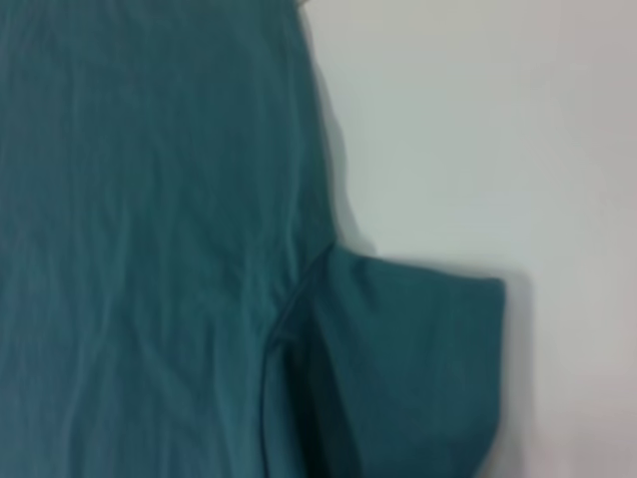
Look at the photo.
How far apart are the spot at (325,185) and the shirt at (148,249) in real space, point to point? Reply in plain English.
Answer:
Somewhere around 4.1 in.
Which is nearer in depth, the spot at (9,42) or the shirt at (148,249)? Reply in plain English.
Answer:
The nearer one is the shirt at (148,249).
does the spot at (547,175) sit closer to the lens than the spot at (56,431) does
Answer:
yes
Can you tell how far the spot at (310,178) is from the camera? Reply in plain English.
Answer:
Its depth is about 11.3 in.
